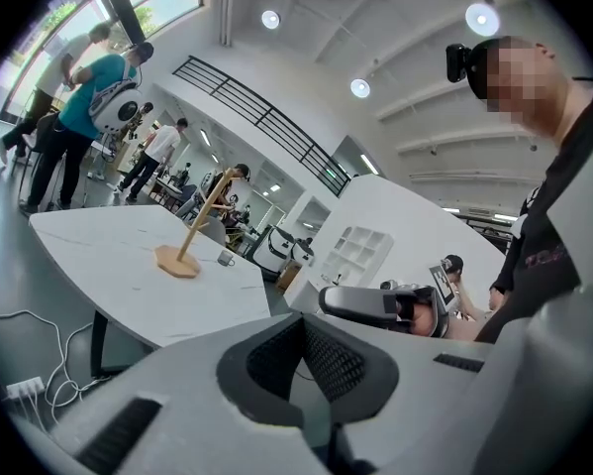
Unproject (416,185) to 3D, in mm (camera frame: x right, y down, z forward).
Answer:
(4759, -2085, 4824)

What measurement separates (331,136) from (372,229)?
299.2 centimetres

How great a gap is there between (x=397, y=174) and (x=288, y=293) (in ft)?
17.806

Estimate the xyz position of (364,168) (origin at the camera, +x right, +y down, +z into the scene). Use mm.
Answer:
(2206, -2271, 4358)

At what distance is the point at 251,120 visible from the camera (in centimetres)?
304.7

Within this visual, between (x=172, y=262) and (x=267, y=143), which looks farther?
(x=267, y=143)

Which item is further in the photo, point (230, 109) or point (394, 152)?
point (394, 152)

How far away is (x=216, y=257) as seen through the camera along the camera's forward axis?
0.638 metres

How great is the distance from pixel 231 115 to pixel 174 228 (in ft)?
12.312

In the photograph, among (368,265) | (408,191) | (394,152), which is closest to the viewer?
(368,265)

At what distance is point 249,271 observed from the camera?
0.760 meters

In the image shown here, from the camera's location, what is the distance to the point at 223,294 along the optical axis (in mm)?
434

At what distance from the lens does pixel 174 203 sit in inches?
107.77

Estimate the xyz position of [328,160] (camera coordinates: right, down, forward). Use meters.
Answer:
(0.870, -2.160, 3.854)

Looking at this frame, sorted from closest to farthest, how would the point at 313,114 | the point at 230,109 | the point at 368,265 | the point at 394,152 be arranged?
the point at 368,265 → the point at 230,109 → the point at 313,114 → the point at 394,152

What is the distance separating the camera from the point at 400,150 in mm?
3992

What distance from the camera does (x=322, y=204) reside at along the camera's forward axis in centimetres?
414.9

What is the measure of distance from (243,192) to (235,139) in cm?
179.2

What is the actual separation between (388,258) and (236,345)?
2453 millimetres

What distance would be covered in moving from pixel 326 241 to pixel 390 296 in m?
3.354

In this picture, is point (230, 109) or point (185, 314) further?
point (230, 109)

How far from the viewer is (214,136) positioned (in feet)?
11.869

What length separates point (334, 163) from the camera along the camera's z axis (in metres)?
3.882
